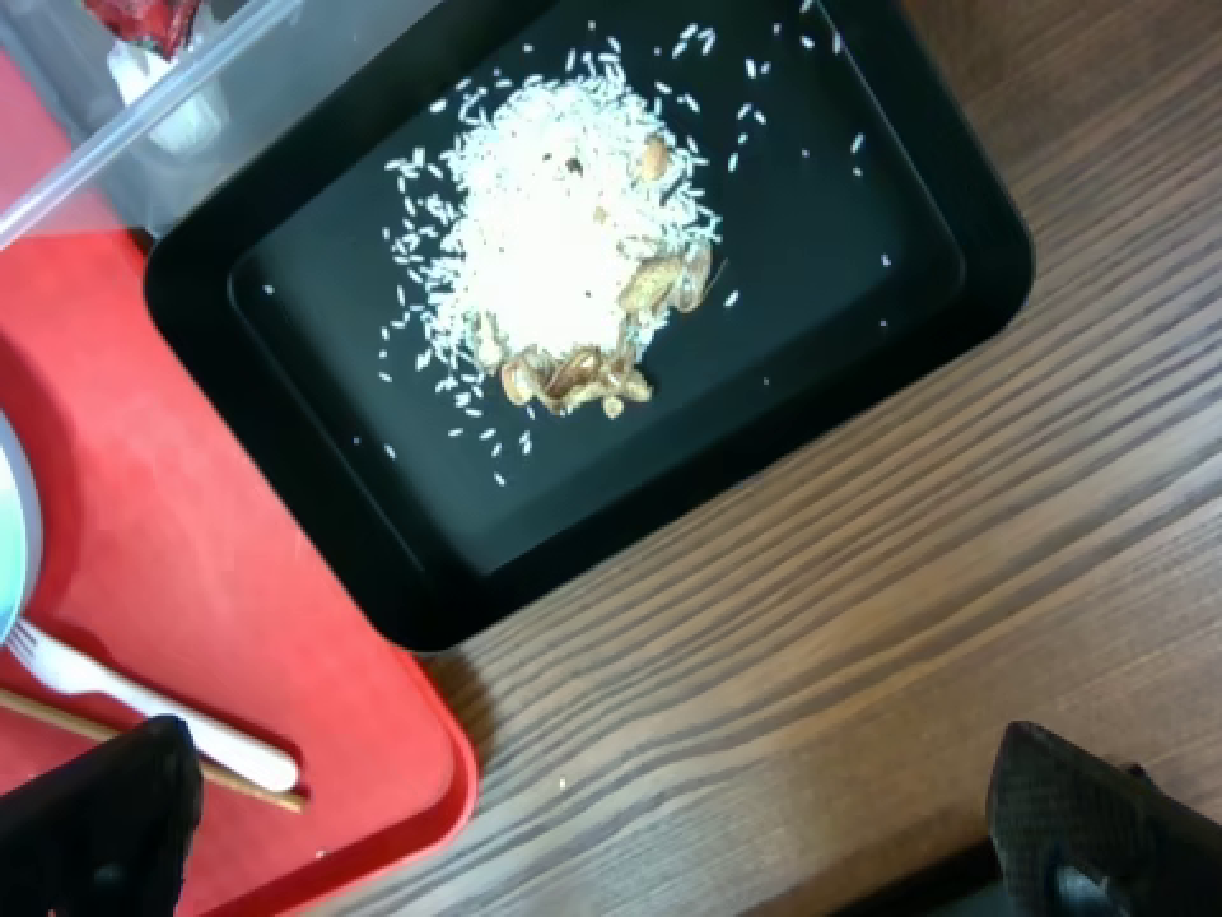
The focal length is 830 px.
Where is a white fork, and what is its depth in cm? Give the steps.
Pixel: (72, 673)
Opposite edges: (7, 639), (294, 784)
Size in pixels = √((294 - 7)² + (784 - 639)²) = 322 px
Actual size ≈ 15.3 cm
Depth = focal length · actual size / size in pixels = 830 · 15.3 / 322 = 39.4 cm
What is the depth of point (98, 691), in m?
0.395
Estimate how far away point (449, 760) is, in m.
0.378
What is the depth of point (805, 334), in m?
0.309
